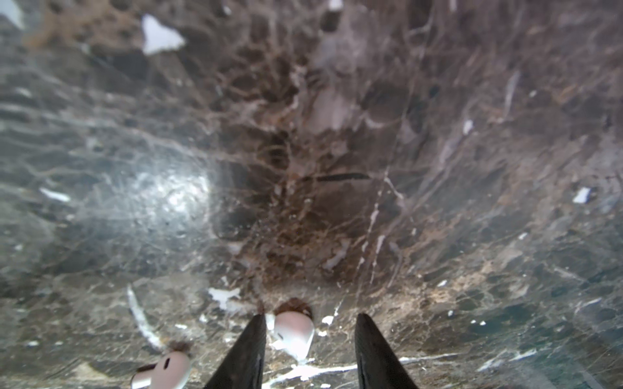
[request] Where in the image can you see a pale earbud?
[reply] x=293, y=331
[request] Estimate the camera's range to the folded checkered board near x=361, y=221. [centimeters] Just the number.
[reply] not in frame
